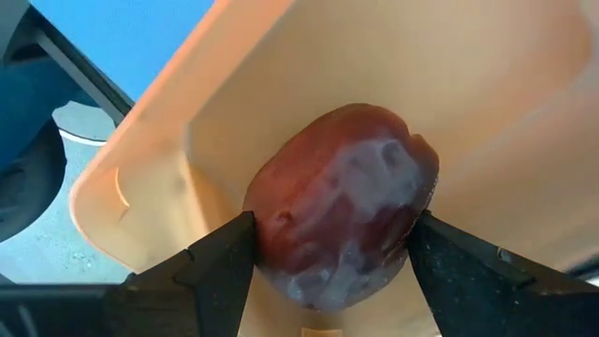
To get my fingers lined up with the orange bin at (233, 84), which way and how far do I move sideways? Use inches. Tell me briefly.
Looks like 1.7 in left.
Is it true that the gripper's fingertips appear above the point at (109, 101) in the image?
No.
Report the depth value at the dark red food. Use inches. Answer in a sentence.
Its depth is about 3.6 in.
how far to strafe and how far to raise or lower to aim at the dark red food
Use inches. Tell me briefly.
Just 0.1 in right and 0.5 in up.
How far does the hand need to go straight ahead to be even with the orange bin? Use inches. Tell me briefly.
Approximately 2.0 in.
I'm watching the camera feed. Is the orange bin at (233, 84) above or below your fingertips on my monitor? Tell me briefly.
In the photo, the orange bin at (233, 84) is above the fingertips.
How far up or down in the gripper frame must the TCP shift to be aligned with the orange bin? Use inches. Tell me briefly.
A correction of 1.7 in up.
